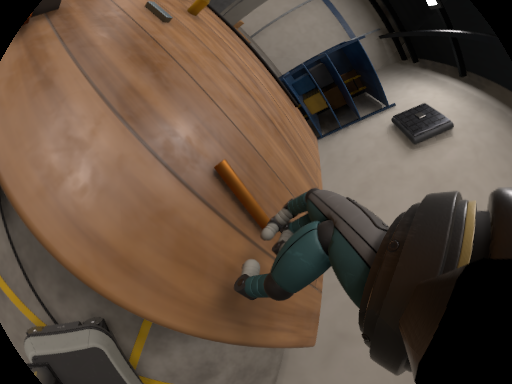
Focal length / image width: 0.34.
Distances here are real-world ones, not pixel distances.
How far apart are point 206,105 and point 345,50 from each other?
16.616 feet

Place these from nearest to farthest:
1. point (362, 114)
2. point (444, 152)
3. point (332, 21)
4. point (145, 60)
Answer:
point (145, 60)
point (444, 152)
point (362, 114)
point (332, 21)

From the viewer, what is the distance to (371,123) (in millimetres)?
2762

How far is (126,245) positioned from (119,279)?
2.5 cm

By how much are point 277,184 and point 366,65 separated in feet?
13.249

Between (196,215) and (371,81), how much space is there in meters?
4.469

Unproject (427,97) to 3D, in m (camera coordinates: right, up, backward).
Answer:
(3.574, 1.969, -1.921)

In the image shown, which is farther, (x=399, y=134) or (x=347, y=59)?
(x=347, y=59)

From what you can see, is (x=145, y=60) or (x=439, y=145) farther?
(x=439, y=145)

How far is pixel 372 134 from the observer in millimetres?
2552

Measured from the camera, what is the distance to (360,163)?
2347mm

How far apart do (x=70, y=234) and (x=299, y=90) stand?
13.242ft

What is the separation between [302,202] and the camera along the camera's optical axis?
0.126m

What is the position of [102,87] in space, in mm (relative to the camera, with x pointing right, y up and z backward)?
(-146, 99, -96)

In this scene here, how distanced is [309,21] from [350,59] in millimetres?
2862

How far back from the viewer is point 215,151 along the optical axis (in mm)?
198

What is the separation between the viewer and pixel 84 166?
80 mm

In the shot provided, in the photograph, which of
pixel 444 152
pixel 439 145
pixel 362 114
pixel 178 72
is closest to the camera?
pixel 178 72

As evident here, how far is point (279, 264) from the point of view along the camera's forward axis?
8.0cm

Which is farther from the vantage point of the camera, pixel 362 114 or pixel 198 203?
pixel 362 114

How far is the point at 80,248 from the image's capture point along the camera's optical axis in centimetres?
6.5

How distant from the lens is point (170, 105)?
6.35 inches

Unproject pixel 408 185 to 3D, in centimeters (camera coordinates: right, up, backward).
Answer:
(184.9, 7.9, -152.5)
